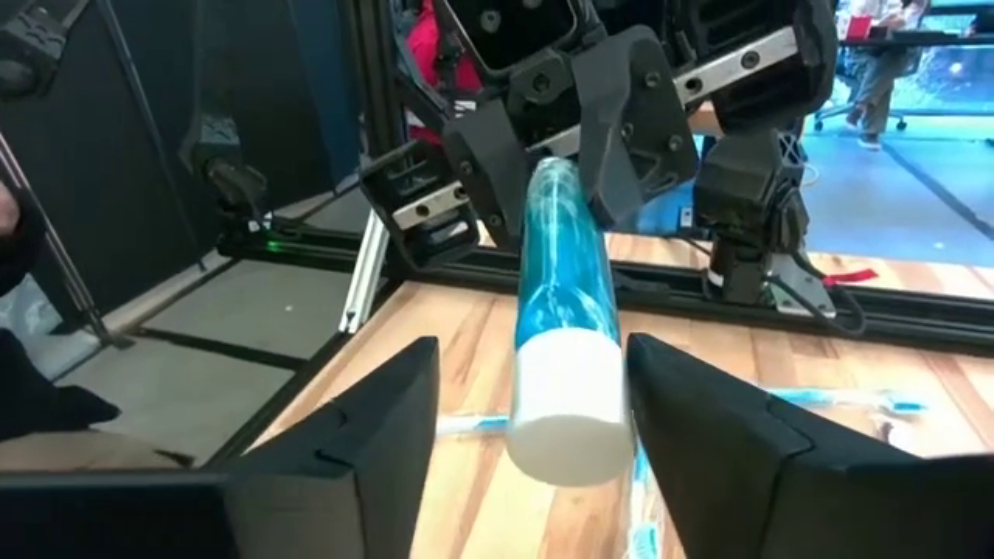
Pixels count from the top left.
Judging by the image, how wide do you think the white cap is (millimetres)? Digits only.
20
